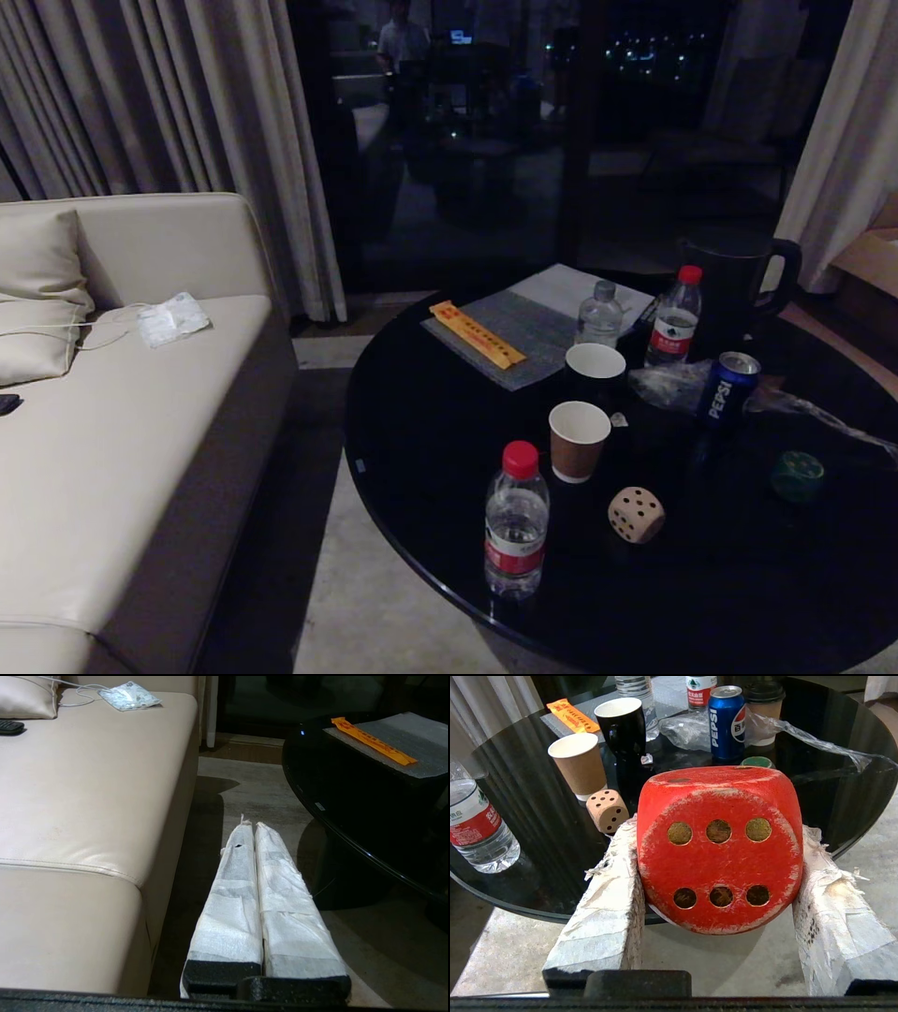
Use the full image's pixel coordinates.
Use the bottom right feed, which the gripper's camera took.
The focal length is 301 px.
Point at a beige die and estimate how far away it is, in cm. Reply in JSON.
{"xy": [607, 811], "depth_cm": 43.7}
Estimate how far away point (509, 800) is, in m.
0.571
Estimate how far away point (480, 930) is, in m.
0.895
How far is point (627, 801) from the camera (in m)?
0.522
